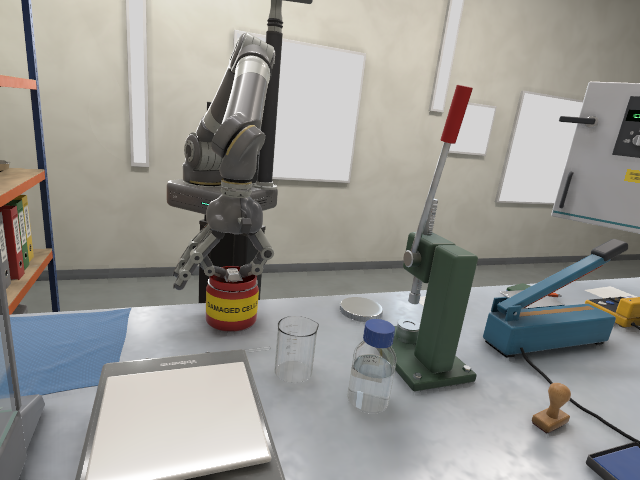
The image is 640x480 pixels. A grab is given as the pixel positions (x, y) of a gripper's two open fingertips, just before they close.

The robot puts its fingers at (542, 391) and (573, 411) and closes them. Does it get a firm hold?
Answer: Yes

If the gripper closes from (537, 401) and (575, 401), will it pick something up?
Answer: Yes

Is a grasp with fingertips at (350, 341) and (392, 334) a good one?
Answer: Yes

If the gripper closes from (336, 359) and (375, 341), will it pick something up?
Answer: No

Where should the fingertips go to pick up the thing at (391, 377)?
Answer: [[355, 341], [398, 350]]

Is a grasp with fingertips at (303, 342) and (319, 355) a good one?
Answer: Yes

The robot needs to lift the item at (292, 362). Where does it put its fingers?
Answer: [[273, 348], [319, 350]]

